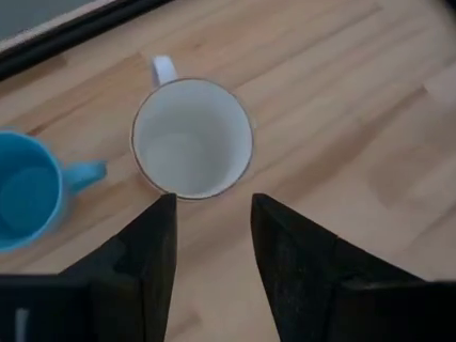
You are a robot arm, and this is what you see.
- From the camera's view, to reach the smooth blue mug at pixel (4, 190), which way must the handle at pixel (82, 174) travel horizontally?
- Left
- Which way along the image's horizontal axis does the smooth blue mug at pixel (4, 190) need to go to meet the pale mug at pixel (191, 129)? Reply with left or right.
- Right
- Within the camera frame, is the smooth blue mug at pixel (4, 190) situated up or down from the pale mug at pixel (191, 129)?
- Down
- fingertips short of the smooth blue mug at pixel (4, 190) after moving the gripper 8cm forward? Yes or no?
- Yes
